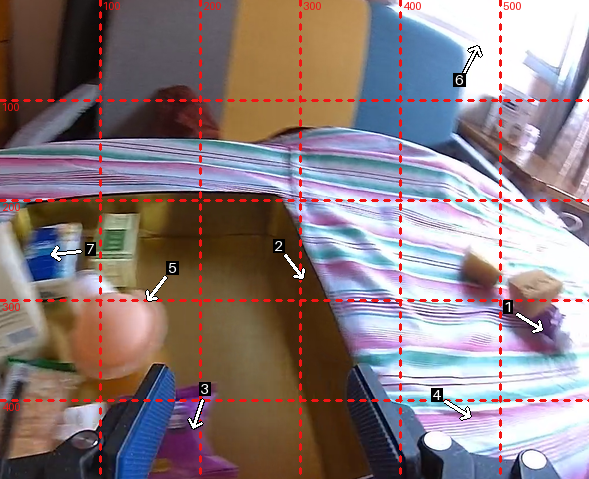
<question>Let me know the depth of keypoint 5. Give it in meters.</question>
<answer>0.241 m.</answer>
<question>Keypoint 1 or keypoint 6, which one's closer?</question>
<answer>Keypoint 1.</answer>
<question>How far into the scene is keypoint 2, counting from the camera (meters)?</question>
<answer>0.304 m.</answer>
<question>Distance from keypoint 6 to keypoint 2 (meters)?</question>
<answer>1.526 m.</answer>
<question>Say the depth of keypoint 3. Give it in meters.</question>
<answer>0.170 m.</answer>
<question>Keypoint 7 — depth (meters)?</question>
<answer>0.258 m.</answer>
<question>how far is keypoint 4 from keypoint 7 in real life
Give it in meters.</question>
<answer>0.393 m.</answer>
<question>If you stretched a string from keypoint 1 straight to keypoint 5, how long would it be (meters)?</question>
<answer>0.466 m.</answer>
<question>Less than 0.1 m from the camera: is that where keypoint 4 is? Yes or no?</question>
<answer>No.</answer>
